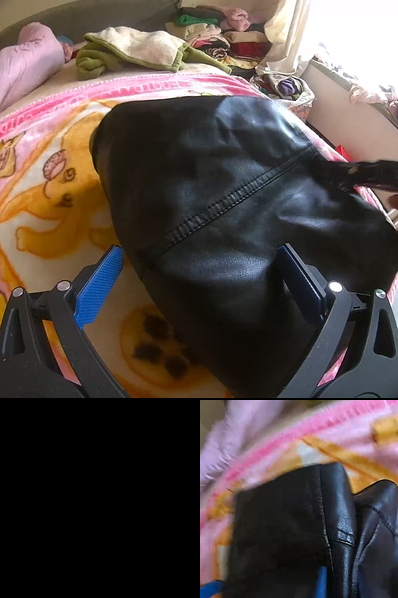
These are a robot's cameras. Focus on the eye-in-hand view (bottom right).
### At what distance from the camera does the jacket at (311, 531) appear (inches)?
5.4 inches

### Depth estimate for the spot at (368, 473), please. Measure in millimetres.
309 millimetres

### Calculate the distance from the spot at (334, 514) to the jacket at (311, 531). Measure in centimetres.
2.1 centimetres

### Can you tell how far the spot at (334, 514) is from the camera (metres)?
0.136 metres

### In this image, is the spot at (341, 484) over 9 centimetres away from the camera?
yes

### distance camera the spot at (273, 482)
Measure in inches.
7.5 inches

